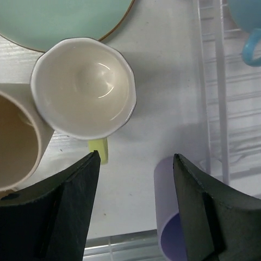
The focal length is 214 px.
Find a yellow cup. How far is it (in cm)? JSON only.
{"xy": [83, 87], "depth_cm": 27.7}
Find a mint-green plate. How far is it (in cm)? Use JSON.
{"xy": [52, 22], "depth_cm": 24.5}
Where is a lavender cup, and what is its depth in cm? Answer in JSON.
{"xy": [165, 206], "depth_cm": 22.7}
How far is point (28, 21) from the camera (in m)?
0.241
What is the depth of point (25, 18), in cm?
24.0
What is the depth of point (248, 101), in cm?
31.5
